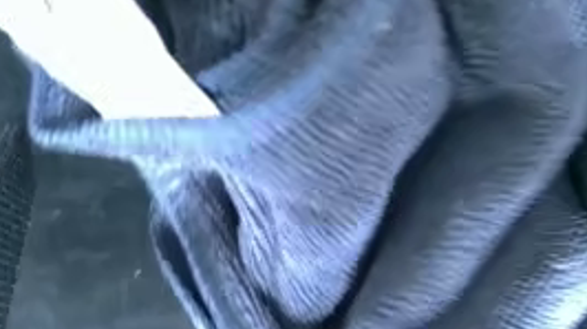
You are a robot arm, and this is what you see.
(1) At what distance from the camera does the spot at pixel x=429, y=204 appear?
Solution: I'd estimate 108 millimetres.
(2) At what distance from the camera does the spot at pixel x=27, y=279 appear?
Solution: I'd estimate 146 millimetres.
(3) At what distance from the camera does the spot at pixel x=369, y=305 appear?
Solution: I'd estimate 112 millimetres.
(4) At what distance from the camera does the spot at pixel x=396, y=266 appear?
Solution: I'd estimate 110 millimetres.
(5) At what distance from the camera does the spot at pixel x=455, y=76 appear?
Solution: I'd estimate 102 millimetres.
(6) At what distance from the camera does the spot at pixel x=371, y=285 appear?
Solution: I'd estimate 112 millimetres.
